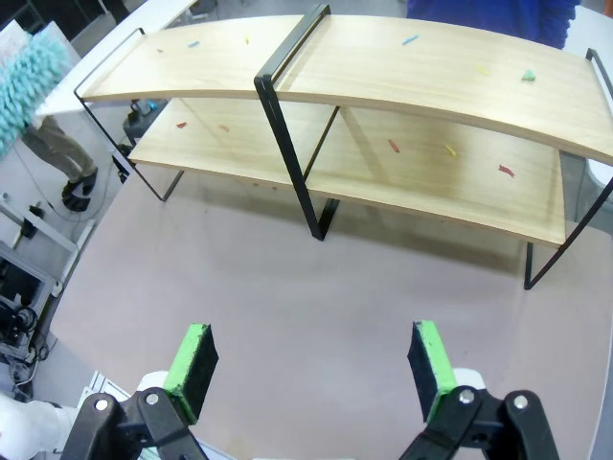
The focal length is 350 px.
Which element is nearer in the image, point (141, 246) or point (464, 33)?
point (464, 33)

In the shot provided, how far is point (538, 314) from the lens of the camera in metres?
0.491

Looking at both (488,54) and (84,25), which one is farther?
(84,25)

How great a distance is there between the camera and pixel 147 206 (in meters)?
0.793

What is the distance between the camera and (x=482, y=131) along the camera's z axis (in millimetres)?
496

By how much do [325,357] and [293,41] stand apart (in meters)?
0.471

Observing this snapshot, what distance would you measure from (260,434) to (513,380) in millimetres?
425

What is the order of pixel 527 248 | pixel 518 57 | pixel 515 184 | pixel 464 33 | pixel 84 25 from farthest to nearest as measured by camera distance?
pixel 84 25 > pixel 527 248 > pixel 515 184 > pixel 464 33 > pixel 518 57

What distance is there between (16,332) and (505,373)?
98.57 inches

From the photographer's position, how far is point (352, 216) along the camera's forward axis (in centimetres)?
66.0

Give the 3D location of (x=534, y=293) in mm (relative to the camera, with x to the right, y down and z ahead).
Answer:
(402, 98, 509)

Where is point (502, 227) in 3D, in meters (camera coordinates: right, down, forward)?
(0.265, -0.014, 0.416)

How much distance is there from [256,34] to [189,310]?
1.653 feet

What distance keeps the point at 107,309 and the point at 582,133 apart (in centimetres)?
87.9

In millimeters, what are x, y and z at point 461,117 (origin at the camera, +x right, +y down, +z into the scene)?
(149, -116, 296)

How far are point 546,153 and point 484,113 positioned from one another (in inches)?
10.90

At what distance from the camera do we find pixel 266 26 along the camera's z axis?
0.451 m

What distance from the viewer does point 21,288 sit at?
1688 mm

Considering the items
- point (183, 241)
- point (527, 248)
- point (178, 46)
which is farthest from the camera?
point (183, 241)

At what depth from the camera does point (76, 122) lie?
9.426 ft

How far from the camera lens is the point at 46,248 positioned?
2.092 meters

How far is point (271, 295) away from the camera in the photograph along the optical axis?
617 mm

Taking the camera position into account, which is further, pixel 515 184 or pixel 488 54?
pixel 515 184
